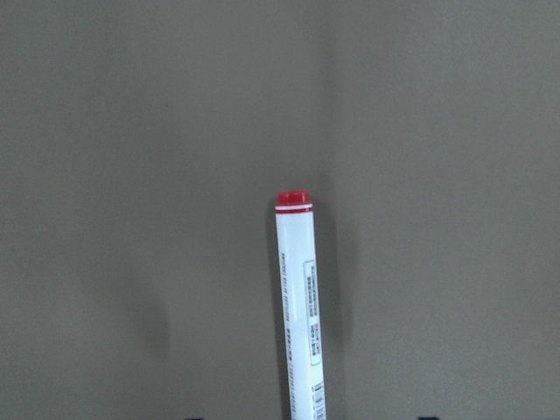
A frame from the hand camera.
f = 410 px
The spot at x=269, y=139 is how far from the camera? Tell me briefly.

That's 17.1 cm.

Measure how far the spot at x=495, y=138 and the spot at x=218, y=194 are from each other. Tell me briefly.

Around 12.0 cm.

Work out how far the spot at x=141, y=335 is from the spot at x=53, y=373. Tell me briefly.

Somewhere around 4.3 cm.

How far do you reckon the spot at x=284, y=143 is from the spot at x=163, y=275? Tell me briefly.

About 7.7 cm.

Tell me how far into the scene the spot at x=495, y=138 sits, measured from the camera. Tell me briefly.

Somewhere near 17.2 cm.

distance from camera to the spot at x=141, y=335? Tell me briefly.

That's 17.9 cm.

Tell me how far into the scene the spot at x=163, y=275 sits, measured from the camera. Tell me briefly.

The depth is 17.6 cm.

